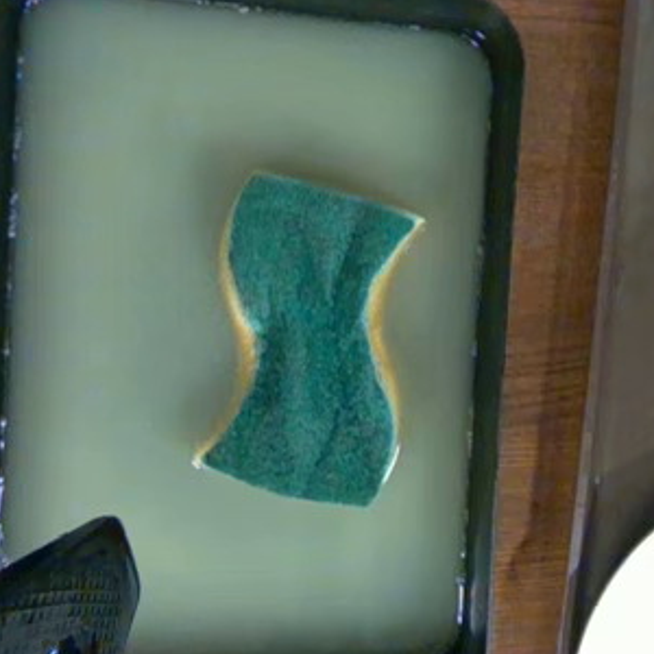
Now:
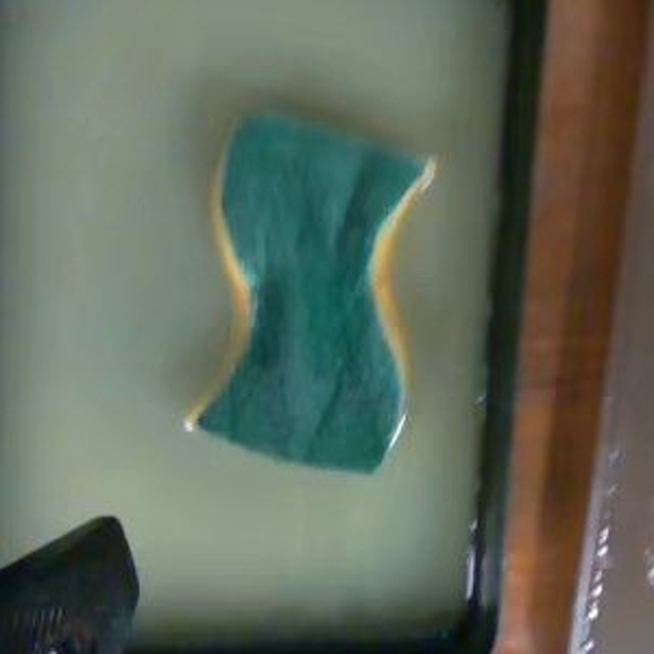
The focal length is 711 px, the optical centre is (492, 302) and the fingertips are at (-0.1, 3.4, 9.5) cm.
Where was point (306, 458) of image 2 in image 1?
[305, 493]
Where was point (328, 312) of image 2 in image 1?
[326, 355]
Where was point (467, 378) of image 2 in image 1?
[455, 415]
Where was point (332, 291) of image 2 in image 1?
[329, 336]
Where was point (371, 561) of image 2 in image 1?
[367, 590]
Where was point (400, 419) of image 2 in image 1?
[392, 454]
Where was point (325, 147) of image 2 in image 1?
[323, 204]
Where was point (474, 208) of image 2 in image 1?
[460, 257]
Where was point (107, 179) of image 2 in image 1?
[125, 235]
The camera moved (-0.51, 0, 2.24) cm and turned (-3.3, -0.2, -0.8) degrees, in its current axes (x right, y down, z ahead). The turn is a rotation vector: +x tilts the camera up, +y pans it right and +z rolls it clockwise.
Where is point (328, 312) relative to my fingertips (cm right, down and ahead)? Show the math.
In image 1: (326, 355)
Lens distortion: small
With the camera's turn undone = (326, 355) rotated by (3.3, 0.2, 0.8) degrees = (329, 312)
Disparity in x = 329 - 328 = 1 px, too small to triangulate
Estimated depth ~ 24.8 cm
Right of the camera = (x - centre x) * depth / focal length = (328 - 492) * 24.8 / 711 = -5.7 cm
Down from the camera = (y - centre y) * depth / focal length = (312 - 302) * 24.8 / 711 = 0.3 cm
From the fingertips = (right, down, depth) - fingertips = (-5.7, 0.3, 24.8) - (-0.1, 3.4, 9.5) = (-5.6, -3.1, 15.3) cm
Would the fingertips close on that exact spot? no
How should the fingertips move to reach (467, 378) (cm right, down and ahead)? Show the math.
In image 1: (455, 415)
Lens distortion: small, but the shift is too small to rely on once the turn is undone
Estimated depth ~ 28.0 cm
Right of the camera = (x - centre x) * depth / focal length = (467 - 492) * 28.0 / 711 = -1.0 cm
Down from the camera = (y - centre y) * depth / focal length = (378 - 302) * 28.0 / 711 = 3.0 cm
From the fingertips = (right, down, depth) - fingertips = (-1.0, 3.0, 28.0) - (-0.1, 3.4, 9.5) = (-0.9, -0.4, 18.5) cm
Would the fingertips close on that exact spot? no
